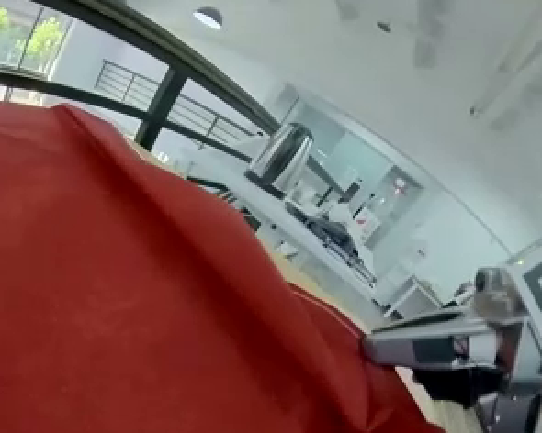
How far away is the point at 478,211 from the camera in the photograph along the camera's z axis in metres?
4.169

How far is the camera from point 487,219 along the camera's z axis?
4.105 m

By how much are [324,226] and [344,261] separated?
14.9 cm

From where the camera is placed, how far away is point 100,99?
27.58 inches

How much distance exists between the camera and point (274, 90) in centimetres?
584.4

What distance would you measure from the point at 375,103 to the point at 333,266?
489.7 cm

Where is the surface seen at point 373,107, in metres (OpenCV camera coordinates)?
(1.691, -1.881, 4.790)

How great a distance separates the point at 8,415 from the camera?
0.056 meters

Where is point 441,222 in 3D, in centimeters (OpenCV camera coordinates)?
(279.6, -4.9, 442.1)

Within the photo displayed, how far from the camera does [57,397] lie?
2.86 inches

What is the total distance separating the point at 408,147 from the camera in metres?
4.612

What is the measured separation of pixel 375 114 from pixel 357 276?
4823 mm

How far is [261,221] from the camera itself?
0.775 meters

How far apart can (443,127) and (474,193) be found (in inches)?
44.39

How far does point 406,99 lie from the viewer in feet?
14.959

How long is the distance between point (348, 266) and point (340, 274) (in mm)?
42

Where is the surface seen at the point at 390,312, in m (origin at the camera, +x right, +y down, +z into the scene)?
(1.889, 1.379, 4.009)
